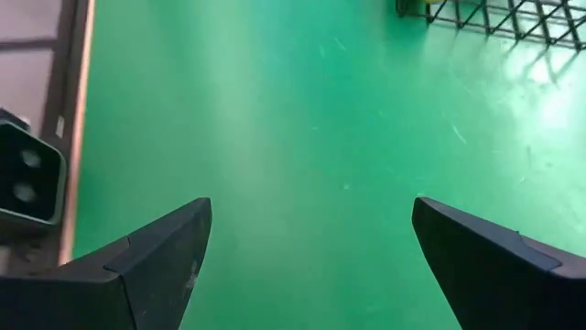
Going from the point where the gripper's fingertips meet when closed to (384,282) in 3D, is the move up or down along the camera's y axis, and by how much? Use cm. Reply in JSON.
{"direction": "down", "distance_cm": 4.3}

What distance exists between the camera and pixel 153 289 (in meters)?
0.070

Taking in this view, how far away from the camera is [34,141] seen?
0.485 ft

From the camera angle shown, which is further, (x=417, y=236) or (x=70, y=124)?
(x=70, y=124)

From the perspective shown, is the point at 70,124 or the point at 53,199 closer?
the point at 53,199

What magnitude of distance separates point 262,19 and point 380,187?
16.0 centimetres

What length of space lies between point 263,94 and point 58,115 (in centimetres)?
13.1

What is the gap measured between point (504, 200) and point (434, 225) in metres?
0.123

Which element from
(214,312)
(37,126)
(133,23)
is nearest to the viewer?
(214,312)

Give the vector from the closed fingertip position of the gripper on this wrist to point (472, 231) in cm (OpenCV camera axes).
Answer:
(3.7, -0.1, -3.1)

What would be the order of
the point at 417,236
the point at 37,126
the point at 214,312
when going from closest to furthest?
the point at 417,236 < the point at 214,312 < the point at 37,126

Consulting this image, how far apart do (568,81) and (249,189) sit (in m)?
0.257

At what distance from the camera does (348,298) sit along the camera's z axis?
0.154m

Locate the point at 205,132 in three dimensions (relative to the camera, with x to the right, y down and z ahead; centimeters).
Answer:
(-5.5, -2.1, 18.9)

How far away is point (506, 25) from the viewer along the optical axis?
0.829 ft

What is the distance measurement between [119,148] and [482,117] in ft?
0.792

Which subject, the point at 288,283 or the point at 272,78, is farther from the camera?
the point at 272,78

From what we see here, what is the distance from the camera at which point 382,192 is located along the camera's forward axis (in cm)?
18.0

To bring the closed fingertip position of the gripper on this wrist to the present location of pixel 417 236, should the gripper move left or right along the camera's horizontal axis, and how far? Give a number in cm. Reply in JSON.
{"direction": "right", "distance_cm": 3.4}

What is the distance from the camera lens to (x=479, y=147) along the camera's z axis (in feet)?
0.650

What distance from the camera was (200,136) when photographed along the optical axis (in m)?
0.188

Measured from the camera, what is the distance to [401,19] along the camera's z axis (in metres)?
0.247

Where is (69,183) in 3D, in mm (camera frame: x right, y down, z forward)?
(-128, 10, 170)

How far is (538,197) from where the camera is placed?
0.607 ft

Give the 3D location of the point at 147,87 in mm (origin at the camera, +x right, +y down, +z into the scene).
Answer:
(-98, -53, 202)

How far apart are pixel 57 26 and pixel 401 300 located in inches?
11.70

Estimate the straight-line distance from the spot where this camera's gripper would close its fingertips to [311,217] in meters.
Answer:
0.062
